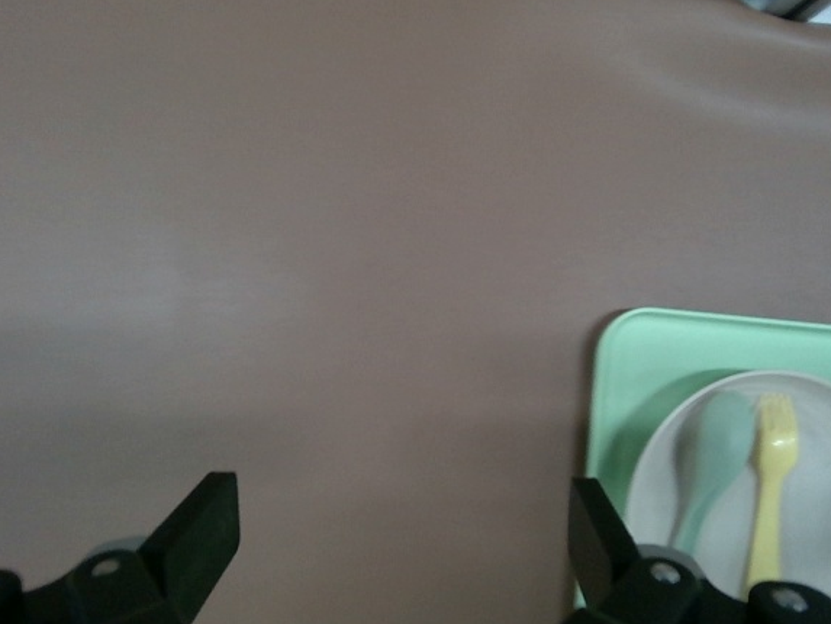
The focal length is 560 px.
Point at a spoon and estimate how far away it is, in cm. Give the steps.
Location: (717, 440)
Opposite edges: (677, 452), (729, 483)
Apparent size = √((729 − 677)² + (483 − 452)²) = 61 px
Real size ≈ 4.1 cm
Depth = focal length × real size ÷ apparent size = 560 × 4.1 ÷ 61 = 37.6 cm
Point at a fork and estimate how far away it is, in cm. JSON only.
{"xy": [778, 433], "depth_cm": 37.2}
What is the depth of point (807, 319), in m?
0.40
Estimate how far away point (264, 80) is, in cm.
38.0
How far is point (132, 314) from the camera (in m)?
0.37
